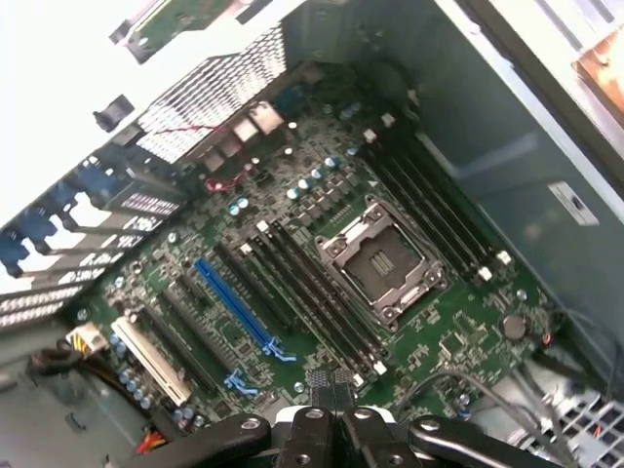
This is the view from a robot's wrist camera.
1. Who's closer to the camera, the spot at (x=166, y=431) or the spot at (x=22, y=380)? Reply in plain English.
Looks like the spot at (x=22, y=380).
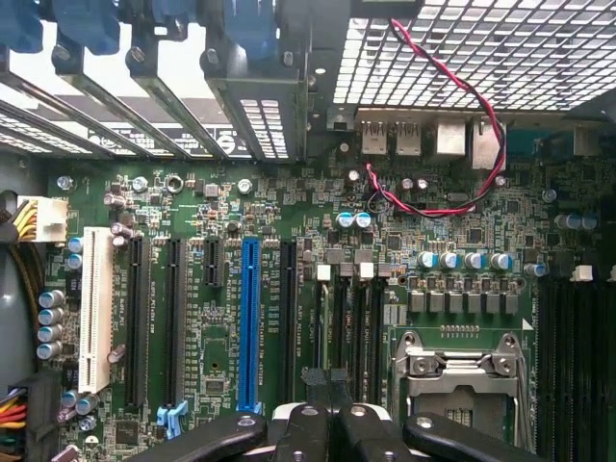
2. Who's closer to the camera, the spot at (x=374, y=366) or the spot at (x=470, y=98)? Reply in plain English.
Looks like the spot at (x=470, y=98).
